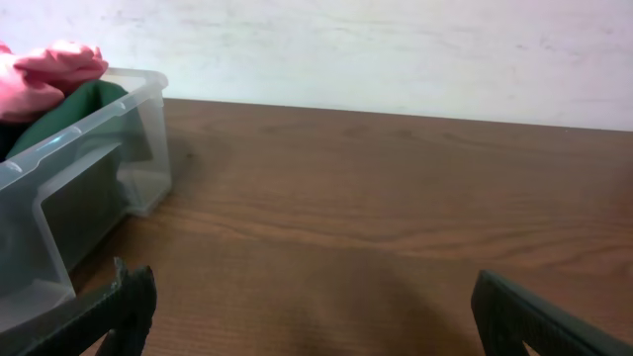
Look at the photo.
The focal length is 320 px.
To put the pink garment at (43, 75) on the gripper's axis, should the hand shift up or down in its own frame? It's up in the gripper's frame.
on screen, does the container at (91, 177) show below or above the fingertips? The container at (91, 177) appears above the fingertips in the 2D image.
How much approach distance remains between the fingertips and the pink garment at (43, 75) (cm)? I'd say 21.9cm.
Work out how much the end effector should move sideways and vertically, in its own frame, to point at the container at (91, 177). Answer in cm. Move 19.6cm to the left and 4.5cm down.
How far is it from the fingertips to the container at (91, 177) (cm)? The container at (91, 177) is 27.0cm away.
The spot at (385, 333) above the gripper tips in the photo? No.
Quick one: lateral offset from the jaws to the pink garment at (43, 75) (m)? Estimate: 0.241m to the left.
